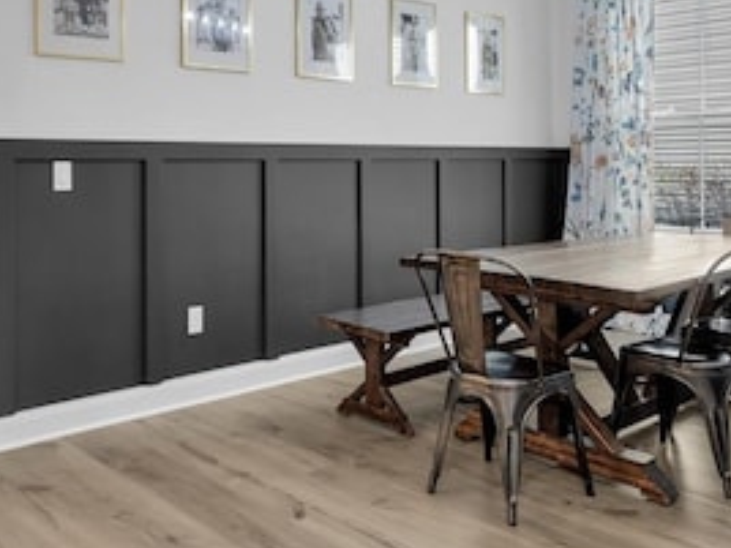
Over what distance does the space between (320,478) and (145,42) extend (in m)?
2.01

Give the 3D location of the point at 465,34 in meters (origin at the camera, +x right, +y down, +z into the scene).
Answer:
(0.63, -1.59, 5.31)

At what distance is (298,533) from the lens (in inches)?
105

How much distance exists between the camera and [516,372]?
3.02 metres

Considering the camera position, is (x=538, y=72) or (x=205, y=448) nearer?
(x=205, y=448)

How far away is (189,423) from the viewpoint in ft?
11.8

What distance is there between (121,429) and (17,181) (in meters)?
1.15

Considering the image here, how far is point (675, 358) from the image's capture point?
317cm

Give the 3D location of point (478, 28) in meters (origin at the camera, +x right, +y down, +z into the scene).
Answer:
(0.73, -1.65, 5.41)

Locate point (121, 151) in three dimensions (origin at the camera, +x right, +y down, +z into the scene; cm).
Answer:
(-110, -55, 346)

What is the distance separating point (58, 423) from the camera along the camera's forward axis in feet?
11.0

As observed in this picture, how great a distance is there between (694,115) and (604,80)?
60cm

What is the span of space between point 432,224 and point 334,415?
1757mm

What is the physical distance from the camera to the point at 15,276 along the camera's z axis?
10.4ft

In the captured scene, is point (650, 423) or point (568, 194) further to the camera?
point (568, 194)

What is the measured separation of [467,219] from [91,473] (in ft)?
10.4

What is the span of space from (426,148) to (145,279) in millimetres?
2154

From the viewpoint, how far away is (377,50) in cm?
471

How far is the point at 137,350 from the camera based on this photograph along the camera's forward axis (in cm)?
367

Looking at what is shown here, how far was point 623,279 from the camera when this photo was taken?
121 inches
